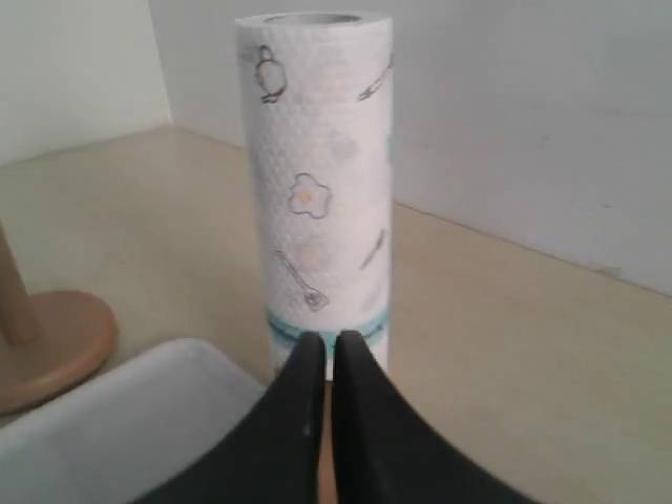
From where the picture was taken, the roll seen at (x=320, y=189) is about 254 millimeters away.
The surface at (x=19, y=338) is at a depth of 385 millimeters.
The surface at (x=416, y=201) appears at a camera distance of 645 millimeters.
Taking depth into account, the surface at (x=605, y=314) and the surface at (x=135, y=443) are 377 millimeters apart.
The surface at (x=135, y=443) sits 332 millimeters from the camera.
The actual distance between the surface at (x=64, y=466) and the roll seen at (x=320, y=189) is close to 236 millimeters.
